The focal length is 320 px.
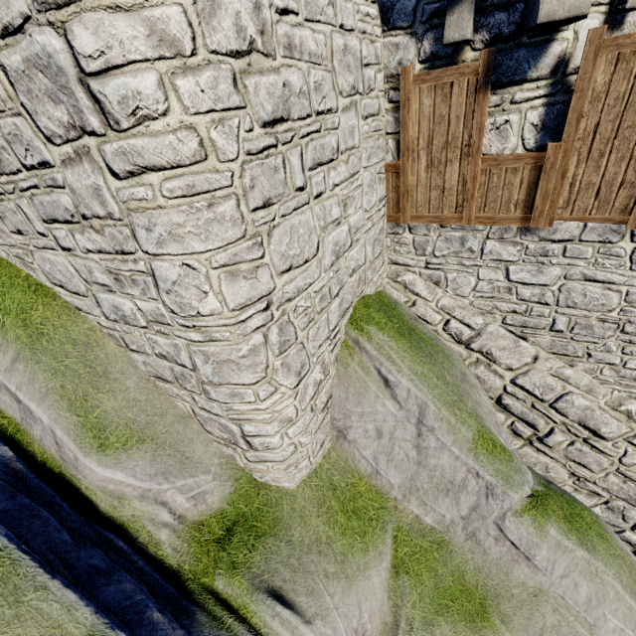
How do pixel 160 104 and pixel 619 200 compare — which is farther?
pixel 619 200

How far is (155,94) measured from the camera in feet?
6.56

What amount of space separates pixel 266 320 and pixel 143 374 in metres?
2.24

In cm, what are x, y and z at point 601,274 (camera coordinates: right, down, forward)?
(421, -64, 472)

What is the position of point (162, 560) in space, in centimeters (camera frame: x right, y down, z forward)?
(-187, 292, 382)

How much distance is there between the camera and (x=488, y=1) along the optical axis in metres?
3.75

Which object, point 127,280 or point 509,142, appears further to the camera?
point 509,142

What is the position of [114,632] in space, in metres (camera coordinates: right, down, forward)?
(-1.73, 2.68, 2.71)

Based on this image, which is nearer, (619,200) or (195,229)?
(195,229)

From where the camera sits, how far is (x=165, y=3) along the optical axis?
1.87 m

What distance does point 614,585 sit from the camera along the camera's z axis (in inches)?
174

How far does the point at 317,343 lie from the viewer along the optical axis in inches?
164

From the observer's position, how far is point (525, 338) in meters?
5.81

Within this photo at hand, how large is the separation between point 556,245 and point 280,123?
4.43m

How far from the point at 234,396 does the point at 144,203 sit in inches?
83.5

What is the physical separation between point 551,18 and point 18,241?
6456 mm

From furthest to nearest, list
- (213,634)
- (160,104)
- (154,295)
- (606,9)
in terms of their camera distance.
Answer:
1. (606,9)
2. (213,634)
3. (154,295)
4. (160,104)

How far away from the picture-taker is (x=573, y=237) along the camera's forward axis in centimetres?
462

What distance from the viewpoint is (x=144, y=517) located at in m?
3.94

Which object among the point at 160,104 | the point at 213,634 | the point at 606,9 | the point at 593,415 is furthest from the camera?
the point at 593,415

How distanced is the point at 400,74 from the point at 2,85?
4430 mm

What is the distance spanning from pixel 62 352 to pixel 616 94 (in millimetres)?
7302

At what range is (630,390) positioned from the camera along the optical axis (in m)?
5.45
